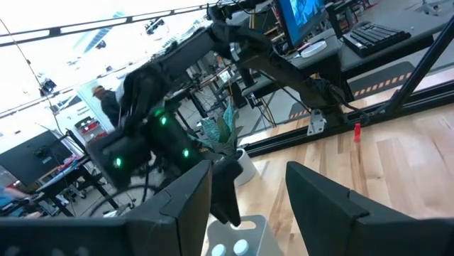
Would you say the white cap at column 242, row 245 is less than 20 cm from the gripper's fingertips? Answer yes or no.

no

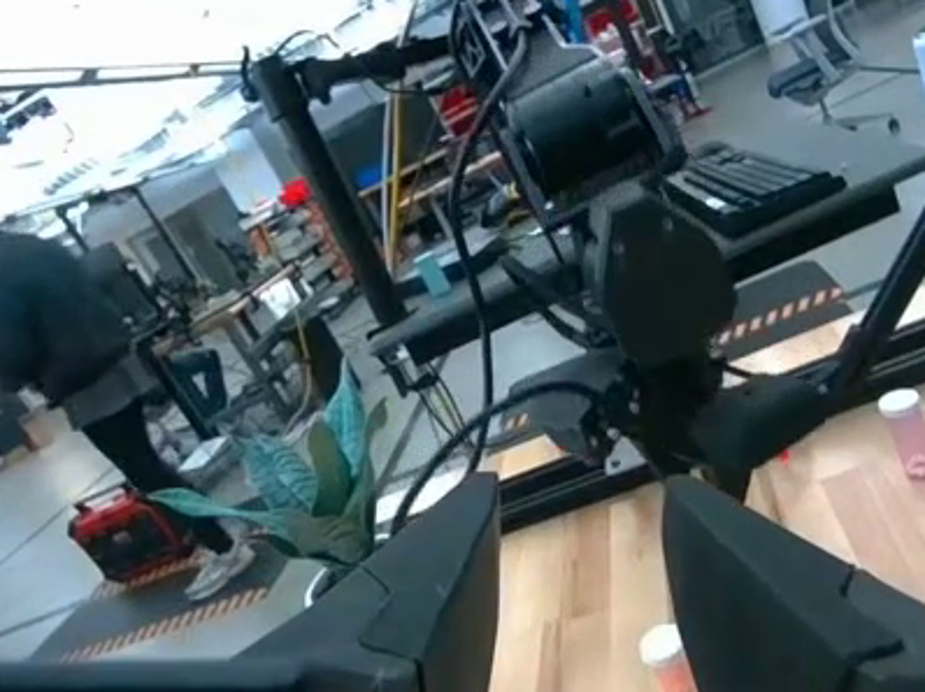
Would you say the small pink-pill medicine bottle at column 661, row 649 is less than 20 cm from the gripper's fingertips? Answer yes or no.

no

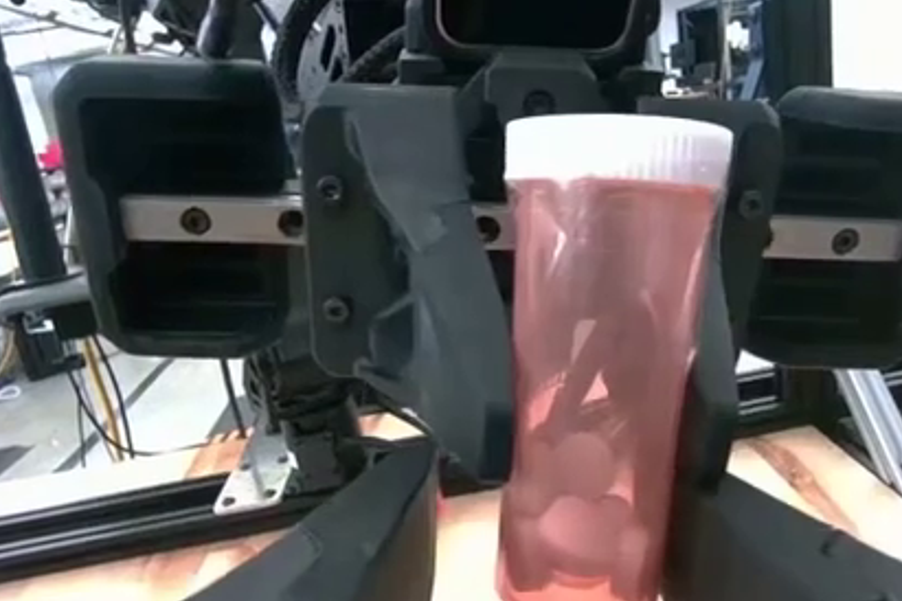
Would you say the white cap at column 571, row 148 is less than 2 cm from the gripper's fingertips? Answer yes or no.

no

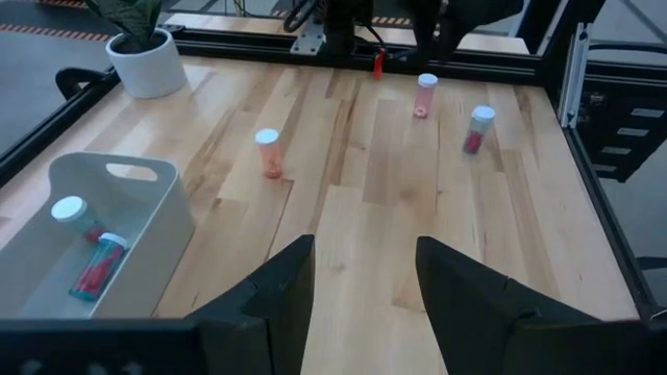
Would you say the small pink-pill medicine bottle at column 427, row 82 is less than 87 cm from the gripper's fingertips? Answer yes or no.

yes

